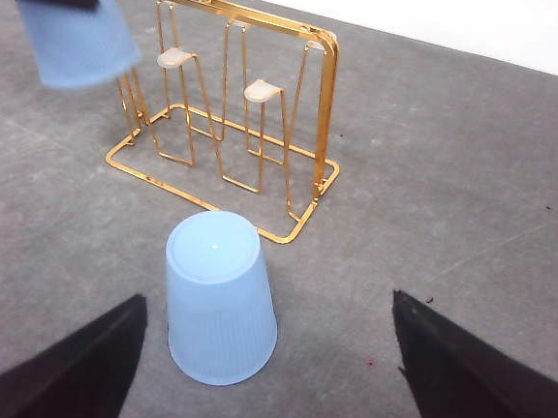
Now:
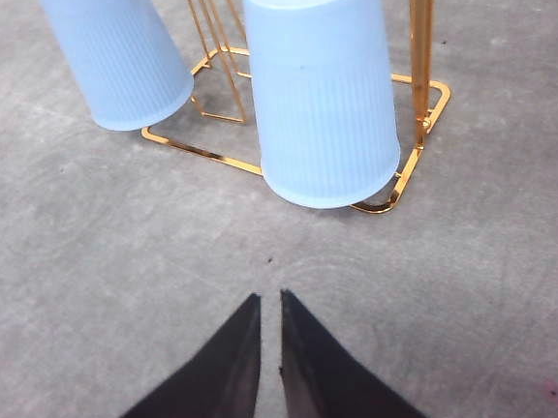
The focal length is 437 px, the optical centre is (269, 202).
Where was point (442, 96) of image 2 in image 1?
[334, 171]
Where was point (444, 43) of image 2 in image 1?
[341, 135]
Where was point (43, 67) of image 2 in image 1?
[16, 87]
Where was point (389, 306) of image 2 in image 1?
[280, 304]
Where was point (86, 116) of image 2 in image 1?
[56, 137]
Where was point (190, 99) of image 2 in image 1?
[150, 139]
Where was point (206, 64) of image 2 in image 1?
[165, 114]
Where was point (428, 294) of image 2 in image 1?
[306, 299]
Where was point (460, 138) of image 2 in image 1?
[341, 202]
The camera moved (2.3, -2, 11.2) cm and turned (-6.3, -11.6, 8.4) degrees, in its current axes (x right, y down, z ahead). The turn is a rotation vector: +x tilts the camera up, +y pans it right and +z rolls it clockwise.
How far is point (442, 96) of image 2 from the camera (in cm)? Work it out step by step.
In image 1: (334, 171)
Lens distortion: small
Without the rotation = (334, 171) rotated by (6.3, 11.6, -8.4) degrees = (421, 103)
Disparity in x = 421 − 442 = -21 px
Pixels from centre = 421 − 269 = 152 px
Depth = (focal length × move right − pixels from centre × move ahead) / disparity = (437 × 2.3 − 152 × 11.2) / (-21) = (1005.1 − 1702.4) / (-21) = -697.3 / (-21) = 33.2 cm
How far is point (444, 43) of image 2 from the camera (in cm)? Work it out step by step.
In image 1: (341, 135)
Lens distortion: small
Without the rotation = (341, 135) rotated by (6.3, 11.6, -8.4) degrees = (424, 62)
Disparity in x = 424 − 444 = -20 px
Pixels from centre = 424 − 269 = 155 px
Depth = (focal length × move right − pixels from centre × move ahead) / disparity = (437 × 2.3 − 155 × 11.2) / (-20) = (1005.1 − 1736) / (-20) = -730.9 / (-20) = 36.5 cm
